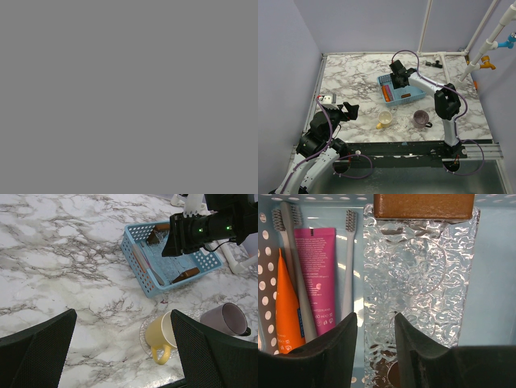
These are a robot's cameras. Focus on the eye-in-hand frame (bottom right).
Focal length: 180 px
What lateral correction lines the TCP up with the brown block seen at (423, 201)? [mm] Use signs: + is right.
+30
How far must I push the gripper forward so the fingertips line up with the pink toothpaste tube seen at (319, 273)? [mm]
49
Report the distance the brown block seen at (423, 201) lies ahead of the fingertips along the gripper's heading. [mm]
25
